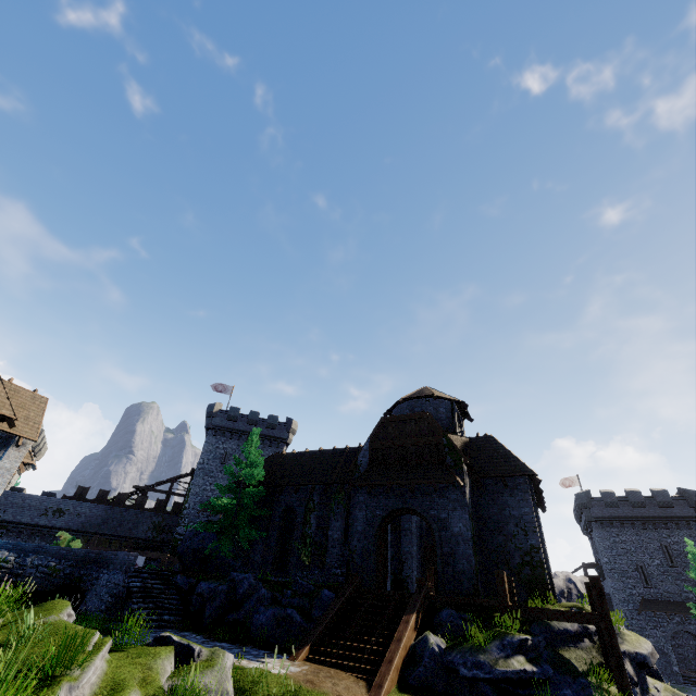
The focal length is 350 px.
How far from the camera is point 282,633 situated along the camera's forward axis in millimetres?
12922

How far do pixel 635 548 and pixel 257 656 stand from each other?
46723mm

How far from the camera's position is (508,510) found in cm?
1873

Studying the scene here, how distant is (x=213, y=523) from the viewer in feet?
77.6

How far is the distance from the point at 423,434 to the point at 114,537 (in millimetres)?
36508

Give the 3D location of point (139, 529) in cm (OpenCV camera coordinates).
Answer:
(-2257, 1963, 3772)

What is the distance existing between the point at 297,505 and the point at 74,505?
28453mm

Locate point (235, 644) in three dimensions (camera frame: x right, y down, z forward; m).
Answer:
(-4.07, 10.72, 12.59)

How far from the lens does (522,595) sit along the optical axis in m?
16.6

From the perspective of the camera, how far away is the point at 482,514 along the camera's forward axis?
1916 centimetres

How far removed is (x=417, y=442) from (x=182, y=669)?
566 inches

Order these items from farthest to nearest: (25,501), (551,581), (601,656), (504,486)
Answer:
(25,501), (504,486), (551,581), (601,656)

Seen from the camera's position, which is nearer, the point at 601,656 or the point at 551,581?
the point at 601,656

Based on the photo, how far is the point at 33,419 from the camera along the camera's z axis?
72.5 feet

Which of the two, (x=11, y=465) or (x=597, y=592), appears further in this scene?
(x=11, y=465)

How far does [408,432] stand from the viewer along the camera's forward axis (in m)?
20.6

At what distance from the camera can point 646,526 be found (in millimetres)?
39594

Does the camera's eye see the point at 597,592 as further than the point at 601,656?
No

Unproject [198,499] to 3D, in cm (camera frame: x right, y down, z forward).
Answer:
(-1693, 1718, 3941)

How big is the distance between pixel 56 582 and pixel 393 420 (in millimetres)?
18925

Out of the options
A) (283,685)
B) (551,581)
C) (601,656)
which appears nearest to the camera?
(283,685)

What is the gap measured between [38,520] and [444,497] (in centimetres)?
4095

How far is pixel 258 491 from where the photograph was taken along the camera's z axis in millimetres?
23641
